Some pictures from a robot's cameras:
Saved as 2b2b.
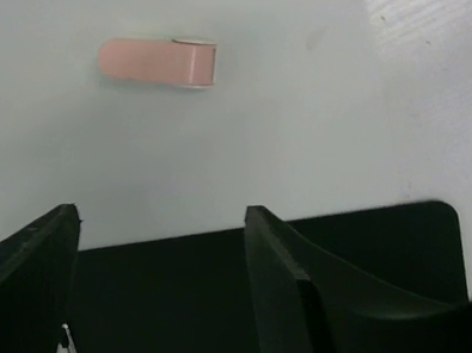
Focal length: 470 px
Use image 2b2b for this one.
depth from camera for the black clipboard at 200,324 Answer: 33 centimetres
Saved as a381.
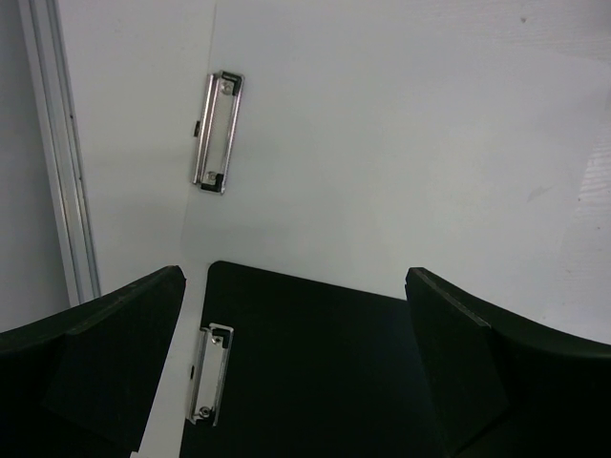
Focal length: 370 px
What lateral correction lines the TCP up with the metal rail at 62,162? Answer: 21 centimetres left
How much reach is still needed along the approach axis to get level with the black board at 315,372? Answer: 3 centimetres
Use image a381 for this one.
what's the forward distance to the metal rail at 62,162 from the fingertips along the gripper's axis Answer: 17 centimetres
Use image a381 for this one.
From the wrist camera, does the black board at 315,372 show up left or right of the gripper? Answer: Right
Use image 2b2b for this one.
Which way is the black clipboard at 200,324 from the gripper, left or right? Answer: Right
